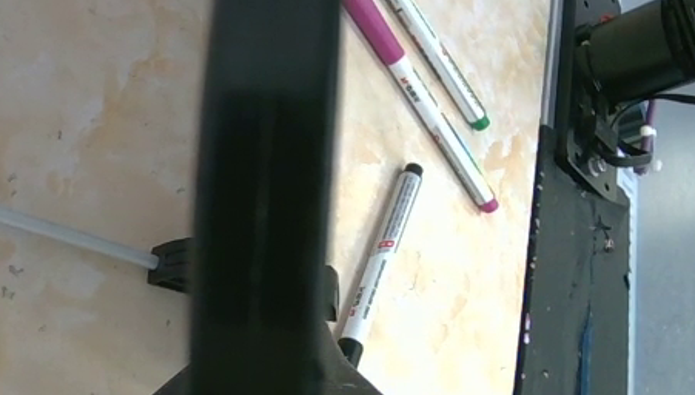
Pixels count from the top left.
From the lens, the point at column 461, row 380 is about 0.331 m away.
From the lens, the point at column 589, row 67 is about 0.494 m away.
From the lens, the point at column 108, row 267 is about 0.208 m away.
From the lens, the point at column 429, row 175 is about 0.351 m away.
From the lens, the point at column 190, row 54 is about 0.253 m away.
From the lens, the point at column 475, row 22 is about 0.423 m away.
